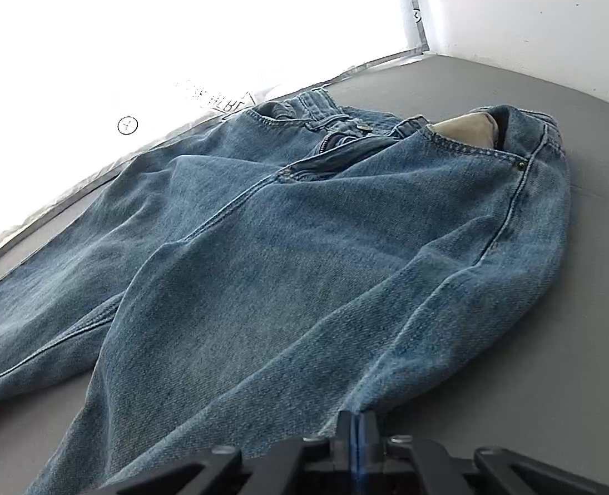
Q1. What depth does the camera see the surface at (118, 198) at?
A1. approximately 40.8 centimetres

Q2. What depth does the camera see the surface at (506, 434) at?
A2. approximately 15.7 centimetres

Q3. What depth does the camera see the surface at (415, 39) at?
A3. approximately 65.6 centimetres

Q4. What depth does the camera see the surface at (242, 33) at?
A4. approximately 54.9 centimetres

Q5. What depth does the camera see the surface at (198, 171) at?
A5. approximately 38.2 centimetres

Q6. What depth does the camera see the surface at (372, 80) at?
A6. approximately 59.2 centimetres

